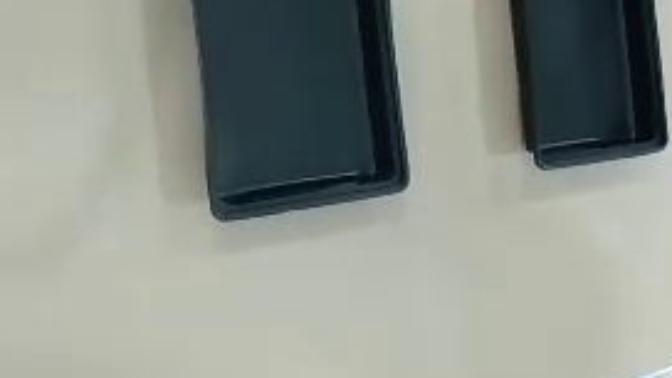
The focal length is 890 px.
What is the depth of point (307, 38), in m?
0.594
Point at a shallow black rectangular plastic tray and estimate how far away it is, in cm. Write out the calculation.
Pixel: (302, 122)
Endpoints: (200, 69), (392, 50)
Apparent size = √((392 - 200)² + (69 - 50)²) = 193 px
True size ≈ 12.9 cm
Distance = focal length · true size / apparent size = 890 · 12.9 / 193 = 59.5 cm
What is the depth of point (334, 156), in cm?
60.6
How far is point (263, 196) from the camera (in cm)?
56.7
